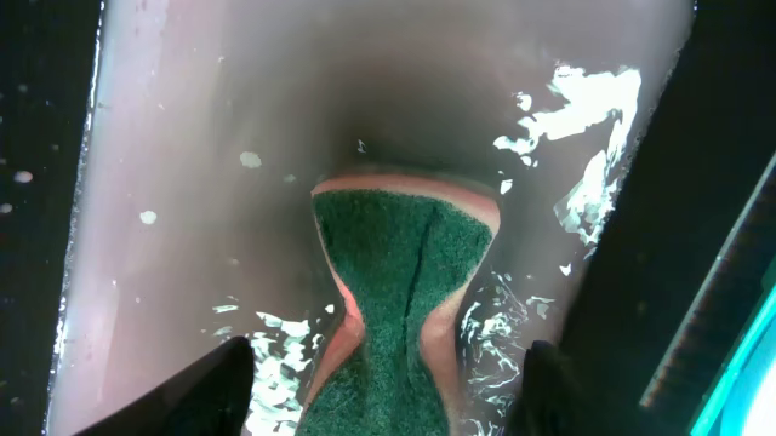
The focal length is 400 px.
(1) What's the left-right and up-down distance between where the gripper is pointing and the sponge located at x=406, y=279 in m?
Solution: right by 0.005 m, up by 0.017 m
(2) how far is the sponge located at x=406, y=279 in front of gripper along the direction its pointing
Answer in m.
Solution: 0.009 m
